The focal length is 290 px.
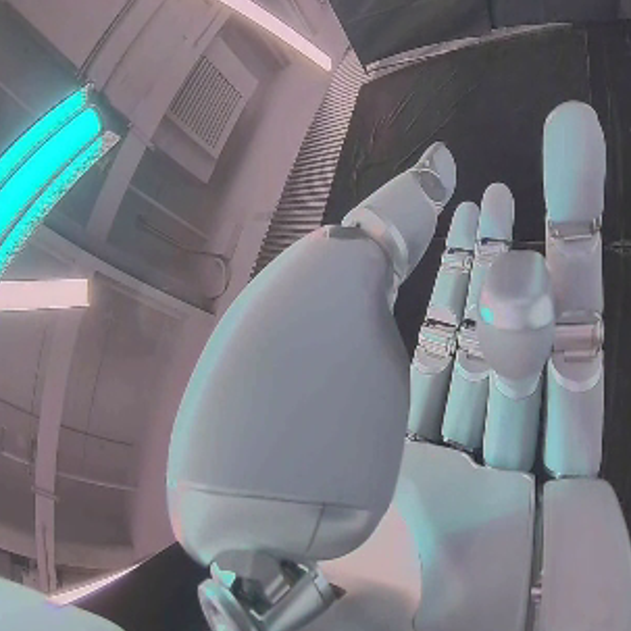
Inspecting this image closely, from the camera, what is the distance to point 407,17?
887 mm

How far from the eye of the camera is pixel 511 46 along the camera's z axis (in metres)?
0.680

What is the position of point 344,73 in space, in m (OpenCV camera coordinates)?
(0.113, -1.074, 1.348)

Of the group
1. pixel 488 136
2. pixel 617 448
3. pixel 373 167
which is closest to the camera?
pixel 617 448

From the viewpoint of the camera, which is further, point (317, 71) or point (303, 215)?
point (317, 71)

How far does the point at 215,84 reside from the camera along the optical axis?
1599mm

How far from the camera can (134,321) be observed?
1.487 meters

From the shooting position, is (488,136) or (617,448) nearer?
(617,448)

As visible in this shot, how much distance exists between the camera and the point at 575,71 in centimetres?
49.8

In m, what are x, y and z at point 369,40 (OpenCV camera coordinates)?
(0.200, -1.028, 1.058)

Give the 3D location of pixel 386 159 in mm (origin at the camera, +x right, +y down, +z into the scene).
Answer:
(247, -460, 950)

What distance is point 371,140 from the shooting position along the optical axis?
3.381 feet

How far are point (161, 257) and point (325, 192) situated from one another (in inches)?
42.77

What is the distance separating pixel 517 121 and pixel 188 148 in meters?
1.749

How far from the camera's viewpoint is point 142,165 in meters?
1.440

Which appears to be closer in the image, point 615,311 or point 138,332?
point 615,311

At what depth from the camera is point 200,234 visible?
1730mm

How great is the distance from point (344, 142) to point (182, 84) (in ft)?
3.505

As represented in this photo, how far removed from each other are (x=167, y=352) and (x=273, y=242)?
2.892 ft

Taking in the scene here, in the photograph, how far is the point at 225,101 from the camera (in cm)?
167.2

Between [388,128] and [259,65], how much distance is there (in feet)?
4.547

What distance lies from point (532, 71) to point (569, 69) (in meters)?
0.135

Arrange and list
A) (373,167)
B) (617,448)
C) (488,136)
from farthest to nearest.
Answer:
(373,167), (488,136), (617,448)
